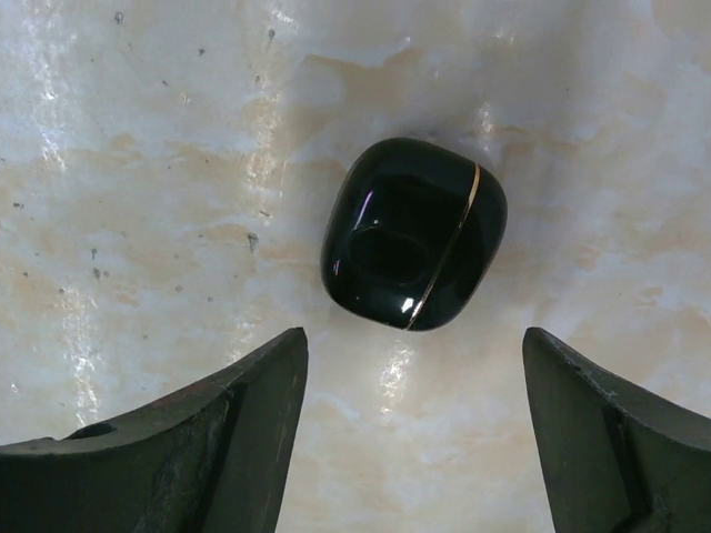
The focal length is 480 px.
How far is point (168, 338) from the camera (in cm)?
16.5
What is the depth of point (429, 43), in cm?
11.9
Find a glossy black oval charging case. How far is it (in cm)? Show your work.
Pixel: (416, 227)
Endpoints: (378, 321), (446, 150)
Size in pixels = √((446 − 378)² + (321 − 150)²) = 184 px
Actual size ≈ 4.9 cm
Distance from the camera = focal length × actual size / size in pixels = 480 × 4.9 / 184 = 12.8 cm
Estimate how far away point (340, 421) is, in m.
0.190
